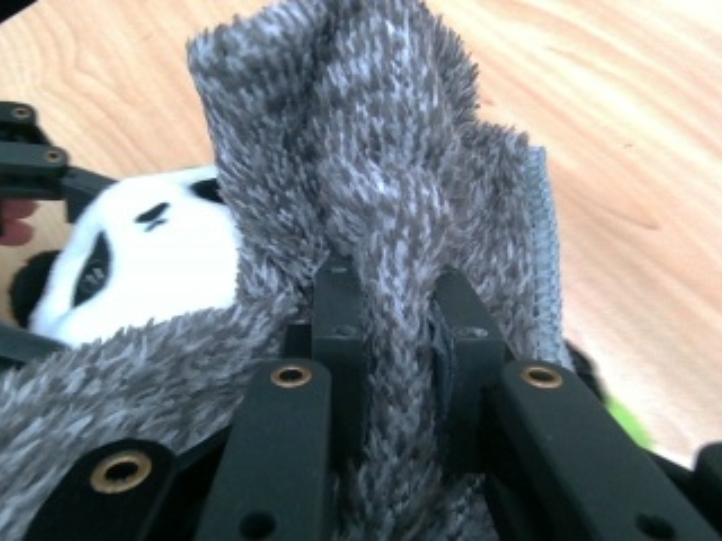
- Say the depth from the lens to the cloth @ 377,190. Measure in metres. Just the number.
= 0.094
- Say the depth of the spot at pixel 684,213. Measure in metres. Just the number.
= 0.215
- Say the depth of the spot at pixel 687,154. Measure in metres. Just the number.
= 0.226
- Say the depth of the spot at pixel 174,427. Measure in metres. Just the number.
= 0.086
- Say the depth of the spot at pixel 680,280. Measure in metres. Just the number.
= 0.204
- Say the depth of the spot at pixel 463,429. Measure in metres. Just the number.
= 0.078
